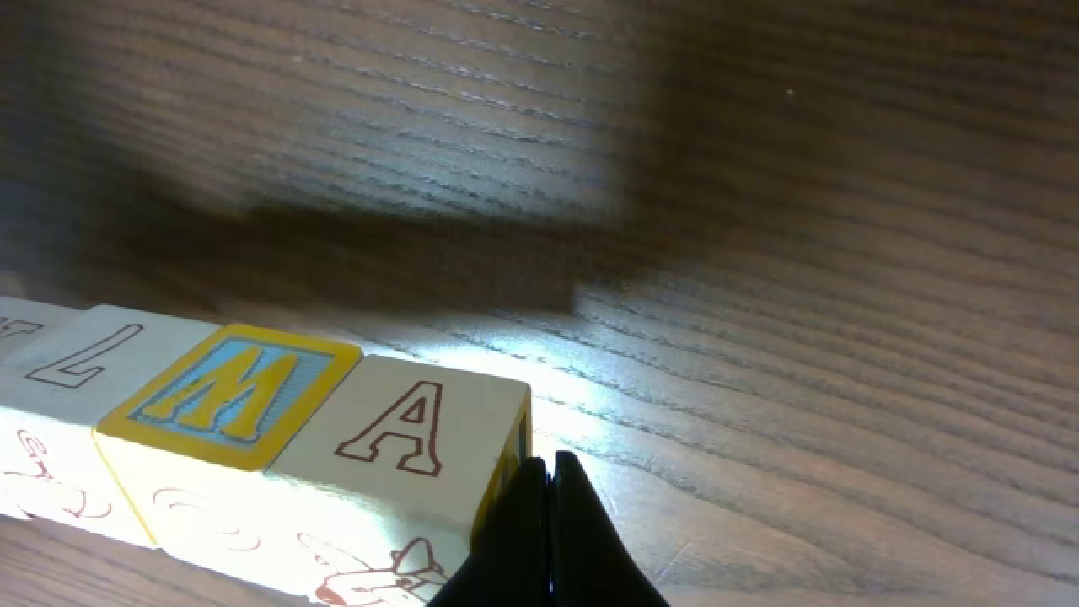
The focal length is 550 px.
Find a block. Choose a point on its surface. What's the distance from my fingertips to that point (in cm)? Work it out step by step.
Where the fingertips would meet: pixel (533, 502), depth ≈ 9.5 cm
Block: pixel (73, 373), depth ≈ 10.3 cm
Forward = object depth − fingertip depth = 10.3 − 9.5 = 0.8 cm
Right of the fingertips ≈ -8.8 cm
Down from the fingertips ≈ -2.1 cm
Straight-line distance = √(forward² + right² + down²) = √(0.8² + (-8.8)² + (-2.1)²) = 9.1 cm
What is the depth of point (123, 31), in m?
0.12
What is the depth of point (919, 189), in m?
0.10
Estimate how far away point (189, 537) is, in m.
0.10
